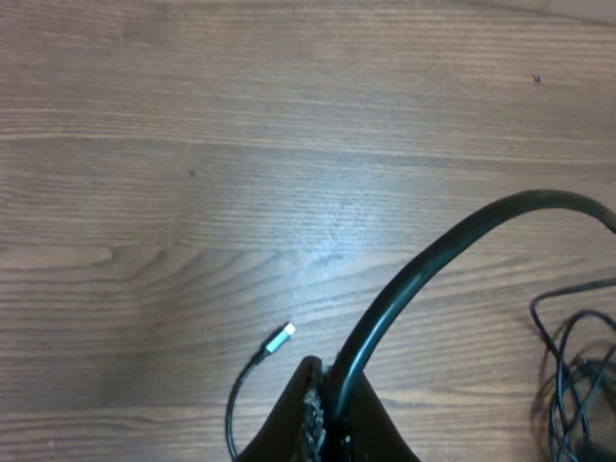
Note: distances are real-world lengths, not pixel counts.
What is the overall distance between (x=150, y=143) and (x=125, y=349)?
0.546ft

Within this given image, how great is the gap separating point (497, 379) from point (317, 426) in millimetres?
367

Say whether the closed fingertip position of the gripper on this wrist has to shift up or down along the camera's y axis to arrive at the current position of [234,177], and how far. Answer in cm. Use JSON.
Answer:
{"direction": "up", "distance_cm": 7.9}

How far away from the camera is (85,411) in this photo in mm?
327

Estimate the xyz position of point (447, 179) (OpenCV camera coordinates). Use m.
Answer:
(0.133, -0.049, 0.388)

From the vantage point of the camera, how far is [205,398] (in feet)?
1.114

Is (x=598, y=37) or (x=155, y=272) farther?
(x=598, y=37)

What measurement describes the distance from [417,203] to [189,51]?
24.0 cm

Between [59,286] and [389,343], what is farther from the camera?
[389,343]

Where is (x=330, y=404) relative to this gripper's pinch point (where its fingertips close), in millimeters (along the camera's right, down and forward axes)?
(-2, -2, -20)

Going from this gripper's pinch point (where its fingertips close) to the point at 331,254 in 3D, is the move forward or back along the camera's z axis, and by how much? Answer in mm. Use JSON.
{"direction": "forward", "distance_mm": 270}

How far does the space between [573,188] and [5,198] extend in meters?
0.508

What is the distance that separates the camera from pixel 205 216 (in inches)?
13.87

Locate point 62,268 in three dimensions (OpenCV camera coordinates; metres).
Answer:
(-0.189, 0.029, 0.333)

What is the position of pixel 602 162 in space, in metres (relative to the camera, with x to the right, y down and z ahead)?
(0.311, -0.073, 0.416)

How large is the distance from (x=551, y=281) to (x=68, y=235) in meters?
0.433

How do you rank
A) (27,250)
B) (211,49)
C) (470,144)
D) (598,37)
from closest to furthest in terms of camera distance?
(27,250), (211,49), (470,144), (598,37)

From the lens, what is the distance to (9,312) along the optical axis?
12.80 inches

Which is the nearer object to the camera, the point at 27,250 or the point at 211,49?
the point at 27,250

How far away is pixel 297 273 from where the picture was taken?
0.359 metres

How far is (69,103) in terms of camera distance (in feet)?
1.131

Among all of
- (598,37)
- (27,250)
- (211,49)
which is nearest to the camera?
(27,250)

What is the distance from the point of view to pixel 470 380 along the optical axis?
1.226 feet

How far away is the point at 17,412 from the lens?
320mm

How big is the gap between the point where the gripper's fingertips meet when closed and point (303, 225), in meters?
0.271

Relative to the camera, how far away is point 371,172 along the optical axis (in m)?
0.377

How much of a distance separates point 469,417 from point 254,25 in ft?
1.325
